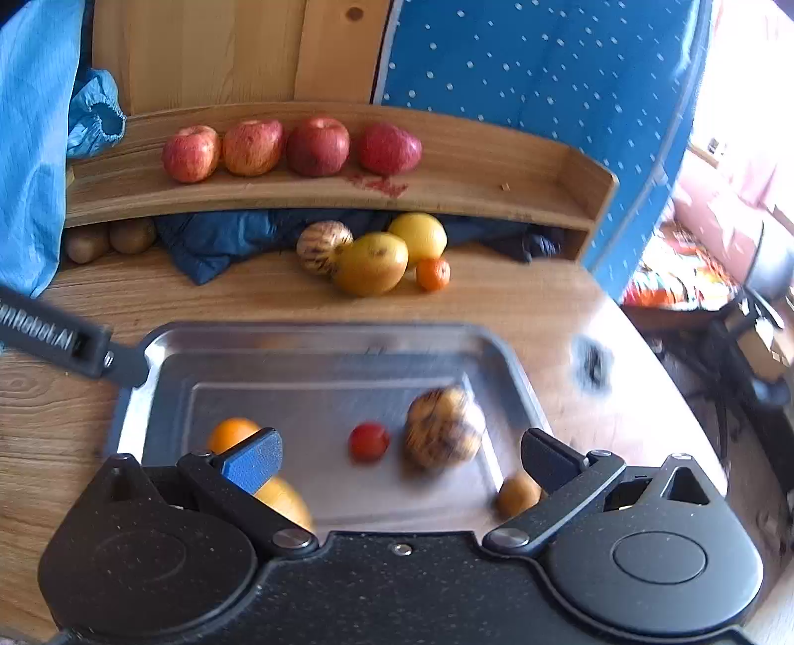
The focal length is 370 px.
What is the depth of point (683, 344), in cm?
157.1
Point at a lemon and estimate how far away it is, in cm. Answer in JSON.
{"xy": [423, 233], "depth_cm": 35.2}
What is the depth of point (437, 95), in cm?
36.7
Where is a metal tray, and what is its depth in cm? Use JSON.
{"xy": [310, 381], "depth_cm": 26.3}
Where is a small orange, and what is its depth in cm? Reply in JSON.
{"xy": [431, 272], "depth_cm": 34.4}
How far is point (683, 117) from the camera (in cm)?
35.3
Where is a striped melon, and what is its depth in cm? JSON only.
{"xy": [321, 240], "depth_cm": 31.6}
